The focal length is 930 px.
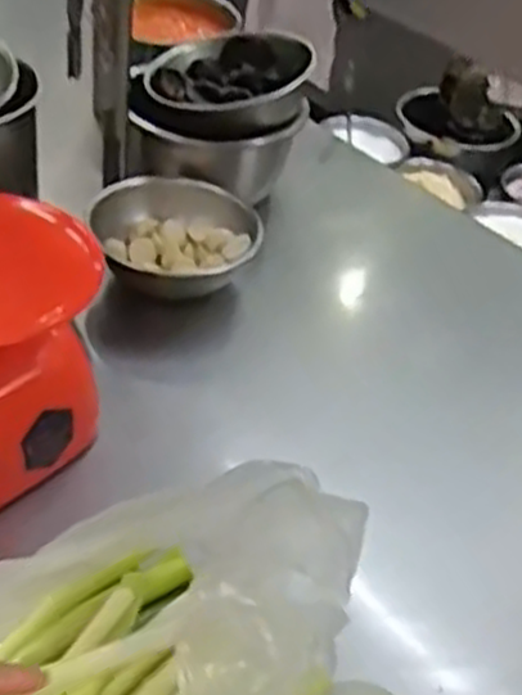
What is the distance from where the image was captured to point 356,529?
1.614 ft

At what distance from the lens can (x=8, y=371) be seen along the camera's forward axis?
65.0 cm

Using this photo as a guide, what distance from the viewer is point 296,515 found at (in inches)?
19.08

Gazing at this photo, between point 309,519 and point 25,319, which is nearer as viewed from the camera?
point 309,519

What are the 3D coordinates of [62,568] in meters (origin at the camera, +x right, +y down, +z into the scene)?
(-0.102, 0.113, 0.464)

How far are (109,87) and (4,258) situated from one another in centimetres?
33.3

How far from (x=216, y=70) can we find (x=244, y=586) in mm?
739

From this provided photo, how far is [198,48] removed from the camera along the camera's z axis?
1052 mm

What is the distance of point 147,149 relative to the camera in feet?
3.201

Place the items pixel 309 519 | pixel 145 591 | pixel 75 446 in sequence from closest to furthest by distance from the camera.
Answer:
pixel 309 519, pixel 145 591, pixel 75 446

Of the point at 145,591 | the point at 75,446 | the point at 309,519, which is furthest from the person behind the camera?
the point at 75,446

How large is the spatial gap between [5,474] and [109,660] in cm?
22.4

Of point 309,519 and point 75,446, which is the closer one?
point 309,519

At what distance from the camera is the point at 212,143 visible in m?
0.949

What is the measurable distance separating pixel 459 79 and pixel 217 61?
1.203 ft

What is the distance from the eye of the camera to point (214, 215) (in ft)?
3.037

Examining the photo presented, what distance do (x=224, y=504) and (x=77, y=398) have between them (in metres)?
0.234

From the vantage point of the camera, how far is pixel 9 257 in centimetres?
62.3

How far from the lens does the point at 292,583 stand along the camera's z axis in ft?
1.553

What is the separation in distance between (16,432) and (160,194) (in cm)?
35.7

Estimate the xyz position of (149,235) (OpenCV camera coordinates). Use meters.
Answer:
(-0.109, -0.108, 0.924)

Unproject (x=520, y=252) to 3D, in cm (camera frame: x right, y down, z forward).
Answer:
(30.6, -11.0, 117.0)
